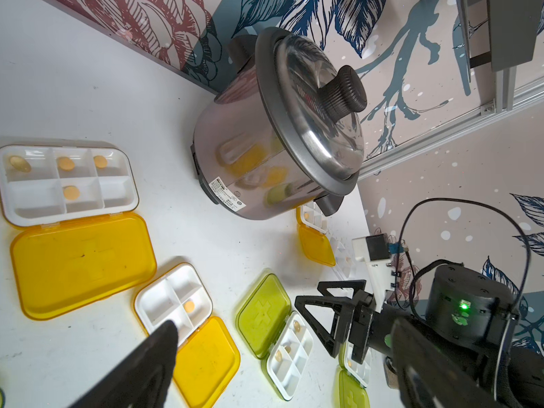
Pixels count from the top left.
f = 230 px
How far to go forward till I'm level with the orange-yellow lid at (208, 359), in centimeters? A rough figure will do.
Approximately 10 cm.

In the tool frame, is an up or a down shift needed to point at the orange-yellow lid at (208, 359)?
Down.

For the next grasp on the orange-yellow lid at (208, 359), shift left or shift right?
Left.

